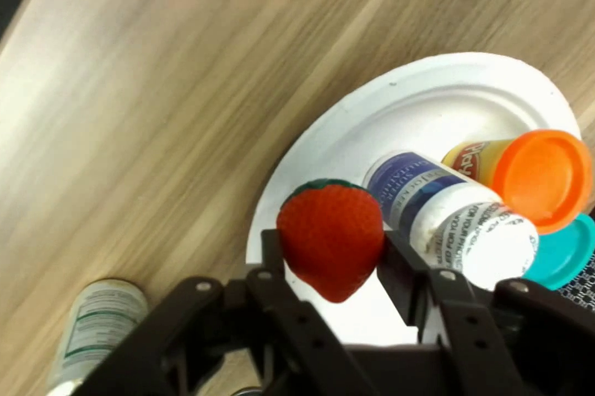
To reach the orange-lidded tub near (543, 179), does the red strawberry near (331, 234) need to go left or right, judging by the image? Format: JSON
Answer:
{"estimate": "right"}
Taking the orange-lidded tub near (543, 179) as the reference point, is the blue label to the right or to the left in the picture? Format: JSON
Answer:
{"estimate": "left"}
Is a gripper opening of 94 mm wide enough to fit around the red strawberry near (331, 234)? Format: JSON
Answer:
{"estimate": true}
